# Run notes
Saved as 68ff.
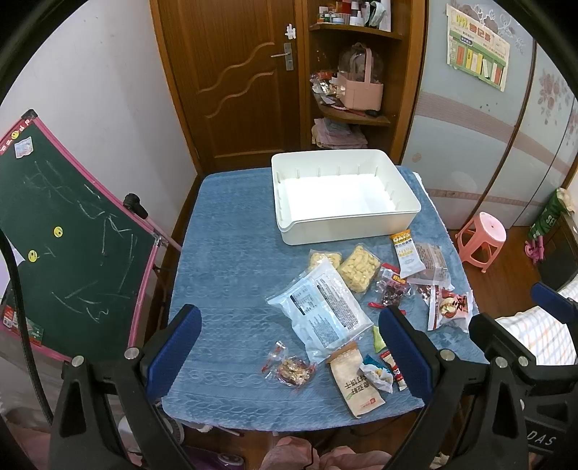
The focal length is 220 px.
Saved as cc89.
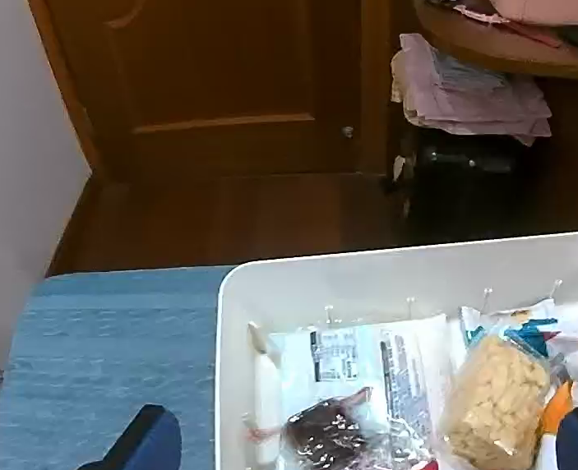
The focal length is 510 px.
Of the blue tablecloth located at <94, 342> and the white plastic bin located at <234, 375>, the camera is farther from the blue tablecloth.
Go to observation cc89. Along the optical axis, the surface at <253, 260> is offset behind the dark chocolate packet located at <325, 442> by 107.6 centimeters.
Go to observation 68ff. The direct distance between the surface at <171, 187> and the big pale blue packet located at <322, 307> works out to 133.9 centimeters.
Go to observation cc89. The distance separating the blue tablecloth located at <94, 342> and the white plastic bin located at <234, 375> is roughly 16.6 centimeters.
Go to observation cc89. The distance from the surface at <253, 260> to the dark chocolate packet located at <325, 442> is 108.4 centimeters.
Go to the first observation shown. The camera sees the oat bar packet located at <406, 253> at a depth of 39.7 centimeters.
